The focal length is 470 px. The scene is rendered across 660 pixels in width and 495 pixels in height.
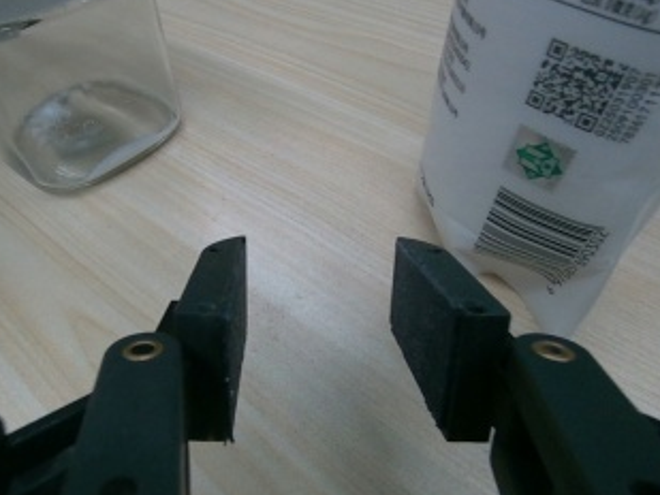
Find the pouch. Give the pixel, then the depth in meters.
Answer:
(567, 126), 0.099 meters

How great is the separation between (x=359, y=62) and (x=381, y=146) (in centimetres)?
6.5

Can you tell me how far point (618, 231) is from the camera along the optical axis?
0.111 meters

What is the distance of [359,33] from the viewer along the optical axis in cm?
25.4

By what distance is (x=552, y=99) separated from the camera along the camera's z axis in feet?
0.322

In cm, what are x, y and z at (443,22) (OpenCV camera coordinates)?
(6.2, -12.5, 26.3)

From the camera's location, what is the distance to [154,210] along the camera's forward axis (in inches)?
6.67

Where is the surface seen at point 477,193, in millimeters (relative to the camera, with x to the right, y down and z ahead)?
(39, -14, 128)

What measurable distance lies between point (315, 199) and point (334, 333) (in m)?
0.056

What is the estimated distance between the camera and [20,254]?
0.154 m

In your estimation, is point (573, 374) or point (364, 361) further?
point (364, 361)

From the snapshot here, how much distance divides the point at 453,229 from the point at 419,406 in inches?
2.06

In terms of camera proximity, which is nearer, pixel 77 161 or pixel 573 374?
pixel 573 374

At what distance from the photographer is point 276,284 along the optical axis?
0.498 ft

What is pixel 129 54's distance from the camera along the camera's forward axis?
0.165 metres

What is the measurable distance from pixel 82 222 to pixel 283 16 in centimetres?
17.3

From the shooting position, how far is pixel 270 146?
0.194 m

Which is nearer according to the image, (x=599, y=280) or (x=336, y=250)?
(x=599, y=280)
